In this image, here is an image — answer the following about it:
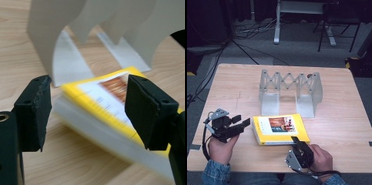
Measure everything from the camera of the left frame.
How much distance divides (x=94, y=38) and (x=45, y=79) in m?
0.317

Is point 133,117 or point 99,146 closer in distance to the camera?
point 133,117

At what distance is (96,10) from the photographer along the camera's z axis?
270mm

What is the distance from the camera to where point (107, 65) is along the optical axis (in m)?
0.344

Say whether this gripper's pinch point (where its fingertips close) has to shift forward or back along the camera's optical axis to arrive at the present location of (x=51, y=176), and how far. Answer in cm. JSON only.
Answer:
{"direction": "forward", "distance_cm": 6.9}

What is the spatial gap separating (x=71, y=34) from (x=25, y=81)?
0.169m

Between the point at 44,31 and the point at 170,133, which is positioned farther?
the point at 44,31

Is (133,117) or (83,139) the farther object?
(83,139)

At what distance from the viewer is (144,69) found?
394 millimetres

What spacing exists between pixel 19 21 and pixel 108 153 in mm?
283

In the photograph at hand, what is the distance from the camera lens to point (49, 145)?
0.640 ft

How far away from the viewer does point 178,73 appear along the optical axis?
0.460 m

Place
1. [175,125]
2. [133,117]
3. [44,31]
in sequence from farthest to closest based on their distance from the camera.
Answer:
[44,31] → [133,117] → [175,125]

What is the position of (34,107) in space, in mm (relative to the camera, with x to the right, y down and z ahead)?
(-25, 6, 69)

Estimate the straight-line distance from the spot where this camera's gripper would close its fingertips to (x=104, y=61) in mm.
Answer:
248

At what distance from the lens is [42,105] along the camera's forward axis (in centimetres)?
8.0

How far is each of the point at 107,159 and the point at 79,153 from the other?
0.126 feet

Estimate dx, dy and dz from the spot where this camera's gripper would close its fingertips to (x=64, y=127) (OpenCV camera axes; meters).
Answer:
(-0.032, 0.051, 0.110)

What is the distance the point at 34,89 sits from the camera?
0.080 metres

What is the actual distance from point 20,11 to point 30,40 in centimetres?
8.8

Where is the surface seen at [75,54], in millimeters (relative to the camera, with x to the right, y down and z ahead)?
(-34, -73, 319)

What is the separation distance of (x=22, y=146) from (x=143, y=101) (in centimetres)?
6.1

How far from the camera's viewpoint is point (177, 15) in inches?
13.56

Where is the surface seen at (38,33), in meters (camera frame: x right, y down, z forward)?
(-0.084, -0.093, 0.257)

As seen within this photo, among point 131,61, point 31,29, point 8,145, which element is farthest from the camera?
point 131,61

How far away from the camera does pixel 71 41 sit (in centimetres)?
33.8

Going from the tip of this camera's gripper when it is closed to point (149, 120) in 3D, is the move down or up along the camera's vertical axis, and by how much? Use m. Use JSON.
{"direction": "down", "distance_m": 0.017}
